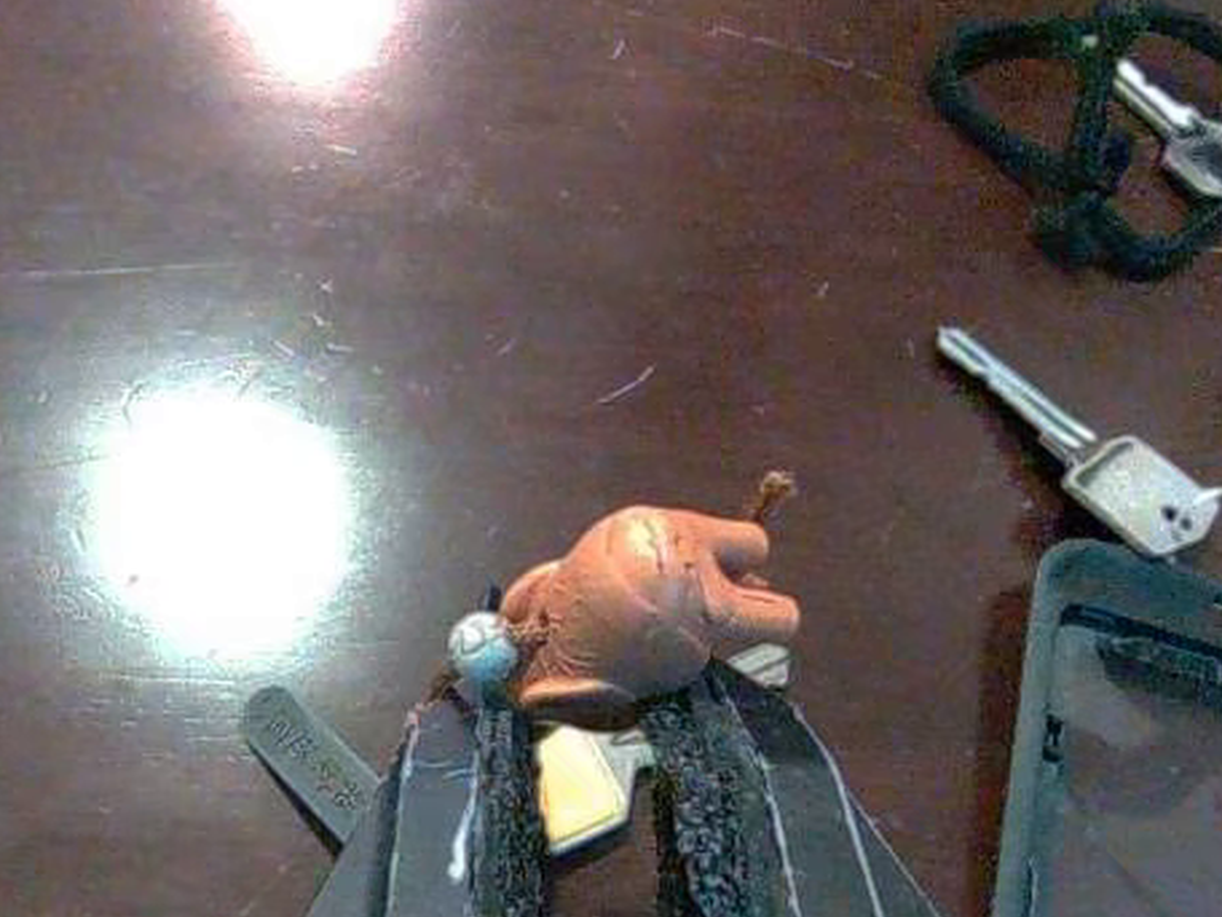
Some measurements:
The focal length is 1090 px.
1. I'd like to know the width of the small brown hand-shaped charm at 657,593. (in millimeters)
approximately 15 mm
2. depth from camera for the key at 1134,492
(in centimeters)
approximately 15.5 cm
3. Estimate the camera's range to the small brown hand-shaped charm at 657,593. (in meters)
approximately 0.085 m
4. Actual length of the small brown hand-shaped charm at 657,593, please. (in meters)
approximately 0.024 m
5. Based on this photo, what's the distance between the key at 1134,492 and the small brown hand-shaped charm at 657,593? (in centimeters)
approximately 10.8 cm
